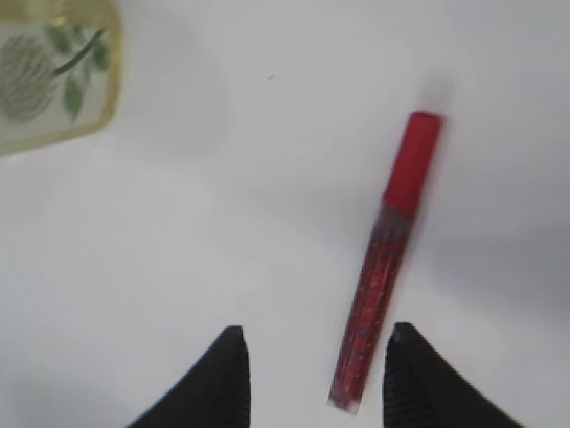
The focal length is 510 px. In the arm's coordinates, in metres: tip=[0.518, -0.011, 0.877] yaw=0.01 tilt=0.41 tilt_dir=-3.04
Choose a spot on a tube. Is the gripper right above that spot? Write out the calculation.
Tube: pixel (385, 263)
Where the gripper would land: (392, 217)
Gap right in the picture: about 0.000 m
Gap up in the picture: about -0.018 m
Picture right, in the arm's axes = (cos(yaw), sin(yaw)) = (cos(0.01), sin(0.01)) = (1.000, 0.010)
Picture up, in the arm's axes = (-sin(yaw), cos(yaw)) = (-0.010, 1.000)
Move = gap right * picture right + gap up * picture up = 0.000 * (1.000, 0.010) + (-0.018) * (-0.010, 1.000) = (0.000, -0.018) m
Target = tip + move = (0.518, -0.011) + (0.000, -0.018) = (0.518, -0.029) m
Distance to move = sqrt(0.000^2 + (-0.018)^2) = 0.018 m
Lined up (within 0.02 m)? 0.018 < 0.02, so yes
